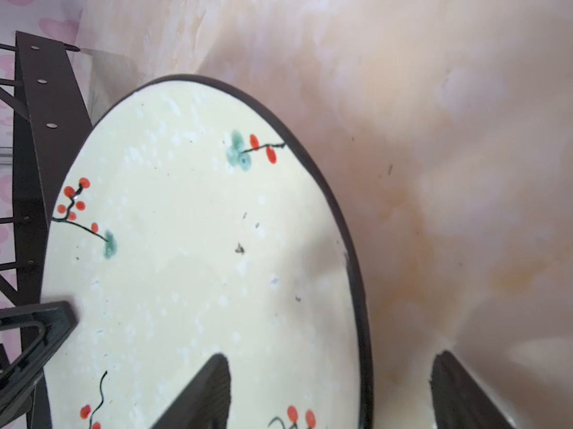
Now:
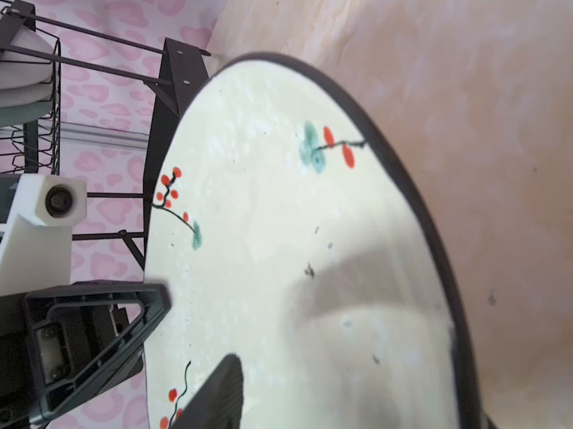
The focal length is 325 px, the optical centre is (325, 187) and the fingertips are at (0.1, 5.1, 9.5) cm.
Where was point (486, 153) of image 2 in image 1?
[316, 127]
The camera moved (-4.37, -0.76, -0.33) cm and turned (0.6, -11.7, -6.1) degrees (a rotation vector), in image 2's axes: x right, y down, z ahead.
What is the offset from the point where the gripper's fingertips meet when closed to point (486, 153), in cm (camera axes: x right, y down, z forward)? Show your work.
In image 1: (316, 127)
Lens distortion: small
Without the rotation = (316, 127) rotated by (-0.6, 11.7, 6.1) degrees = (389, 132)
Disparity in x = 389 − 486 = -97 px
Pixels from centre = 389 − 325 = 64 px
Depth = (focal length × move right − pixels from centre × move ahead) / disparity = (325 × (-4.37) − 64 × (-0.33)) / (-97) = (-1420.25 − (-21.12)) / (-97) = -1399.13 / (-97) = 14.4 cm
Right of the camera = (x − centre x) × depth / focal length = (486 − 325) × 14.4 / 325 = 7.1 cm
Down from the camera = (y − centre y) × depth / focal length = (153 − 187) × 14.4 / 325 = -1.5 cm
Offset = (right, down, depth) − fingertips = (7.1, -1.5, 14.4) − (0.1, 5.1, 9.5) = (7.0, -6.6, 4.9) cm
Between the fingers? no
